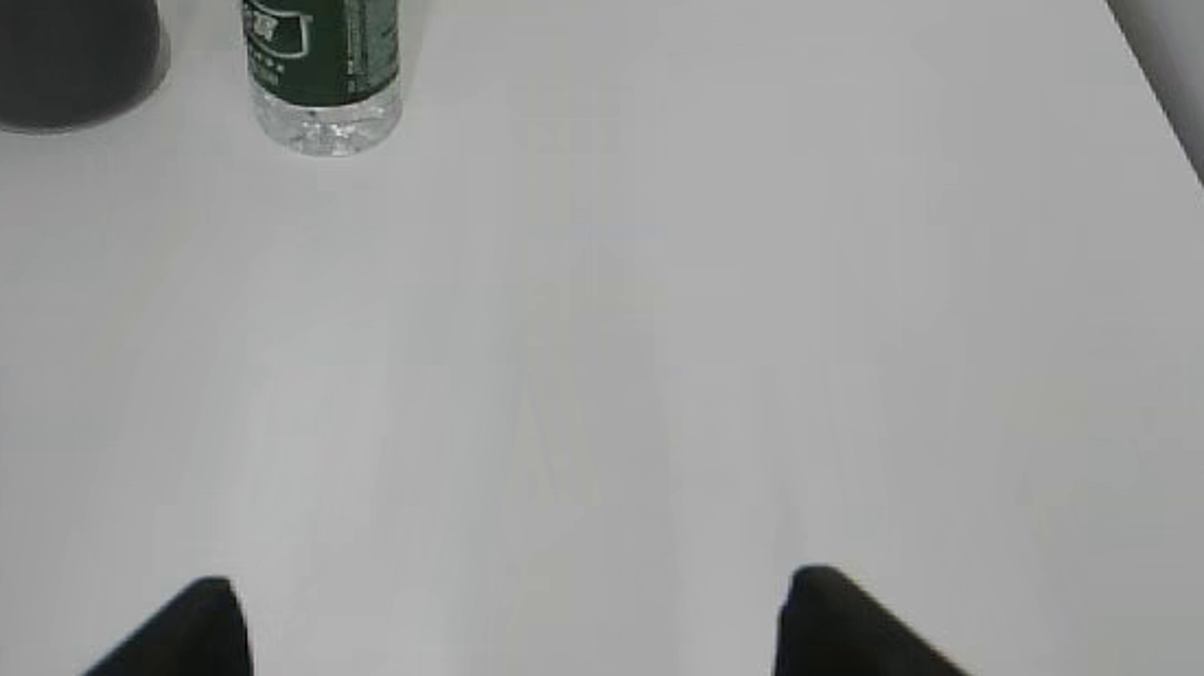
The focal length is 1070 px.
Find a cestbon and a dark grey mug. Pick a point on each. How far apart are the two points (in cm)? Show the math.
Cestbon: at (316, 44), depth ≈ 36.9 cm
Dark grey mug: at (27, 36), depth ≈ 37.4 cm
Gap in the image plane ≈ 10.0 cm
Depth gap = 37.4 - 36.9 = 0.5 cm
Distance = √(gap in the image plane² + depth gap²) = √(10.0² + 0.5²) = 10.0 cm
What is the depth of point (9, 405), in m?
0.33
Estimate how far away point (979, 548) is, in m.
0.33
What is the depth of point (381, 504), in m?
0.32
